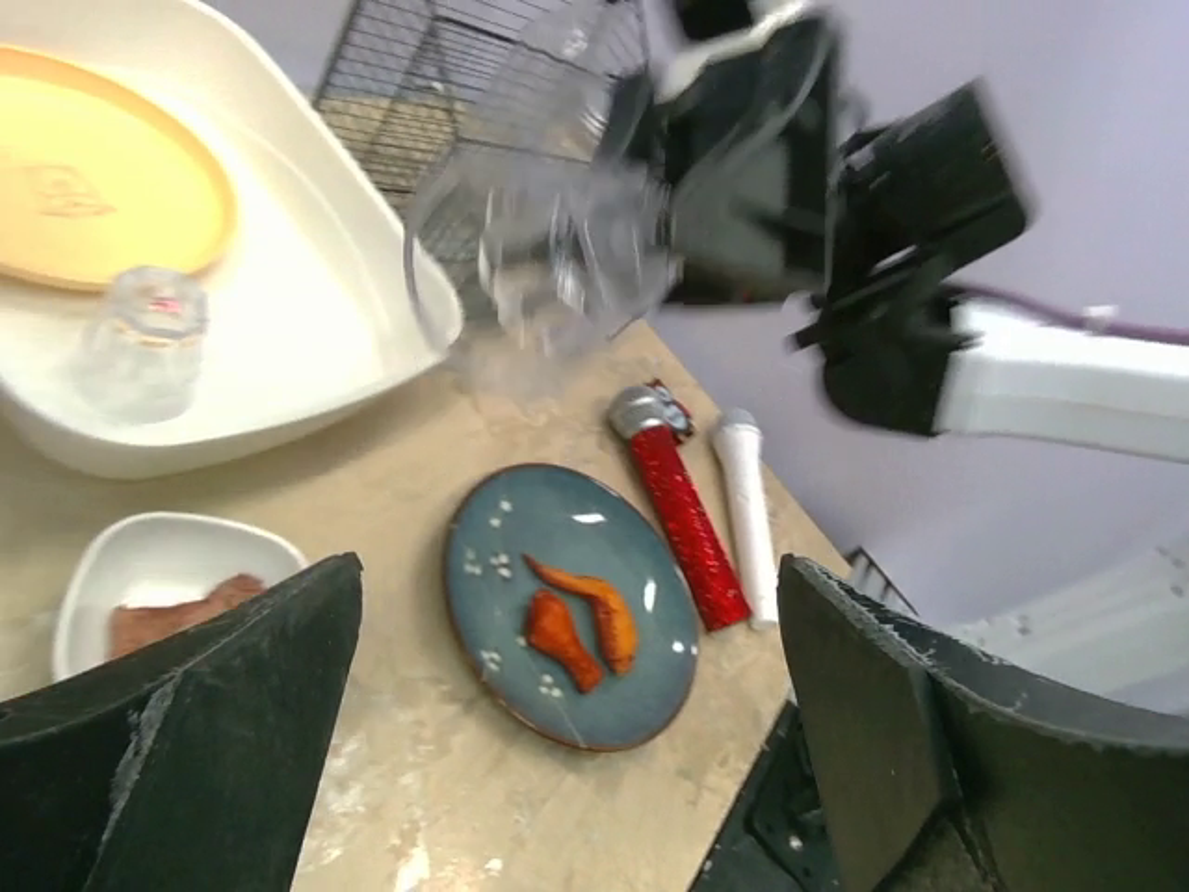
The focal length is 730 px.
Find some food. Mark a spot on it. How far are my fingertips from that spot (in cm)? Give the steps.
Where the fingertips would meet: pixel (566, 571), depth ~ 14.8 cm
Food: pixel (550, 632), depth ~ 46.7 cm
Ahead = object depth - fingertip depth = 46.7 - 14.8 = 31.9 cm
Right of the fingertips ~ -2.8 cm
Down from the fingertips ~ 9.2 cm
Straight-line distance = sqrt(ahead**2 + right**2 + down**2) = sqrt(31.9**2 + (-2.8)**2 + 9.2**2) = 33.3 cm
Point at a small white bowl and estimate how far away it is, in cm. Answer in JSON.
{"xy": [158, 558], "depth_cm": 36.1}
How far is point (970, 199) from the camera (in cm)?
30.1
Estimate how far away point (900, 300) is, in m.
0.336
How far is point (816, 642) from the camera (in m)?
0.121
